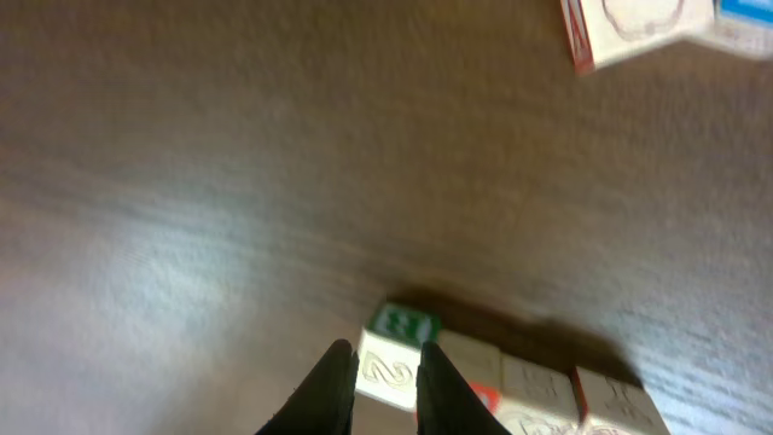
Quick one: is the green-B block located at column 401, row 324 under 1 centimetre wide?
no
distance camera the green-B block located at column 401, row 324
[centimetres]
17.4 centimetres or so.
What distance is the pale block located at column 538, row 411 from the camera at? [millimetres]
That's 150 millimetres.
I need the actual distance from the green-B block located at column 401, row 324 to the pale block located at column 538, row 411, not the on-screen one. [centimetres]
That's roughly 6.3 centimetres.
